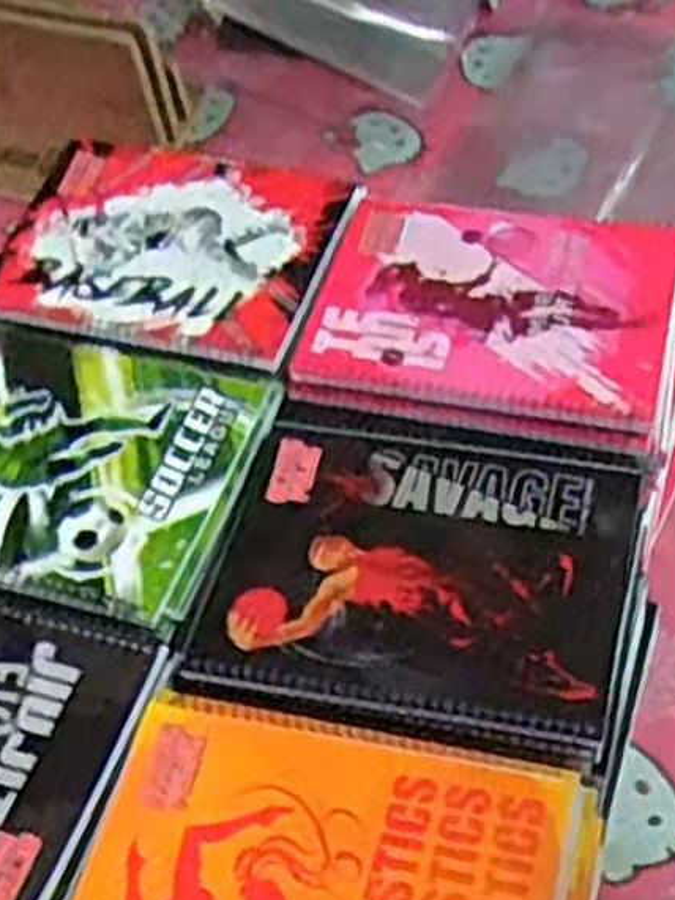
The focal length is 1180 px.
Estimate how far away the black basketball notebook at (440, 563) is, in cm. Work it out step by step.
Opposite edges: (218, 554), (635, 640)
Actual size: about 20.9 cm
Size in pixels = sqrt((635 - 218)^2 + (640 - 554)^2) = 426 px
Depth = focal length * actual size / size in pixels = 1180 * 20.9 / 426 = 57.9 cm
